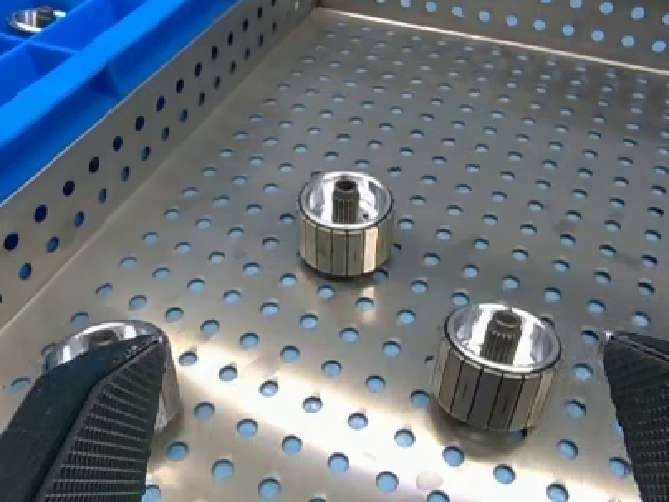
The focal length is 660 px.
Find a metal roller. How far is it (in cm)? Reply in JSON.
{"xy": [500, 353], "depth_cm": 20.5}
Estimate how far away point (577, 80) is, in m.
0.370
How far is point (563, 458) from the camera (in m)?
0.208
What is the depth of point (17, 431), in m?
0.069
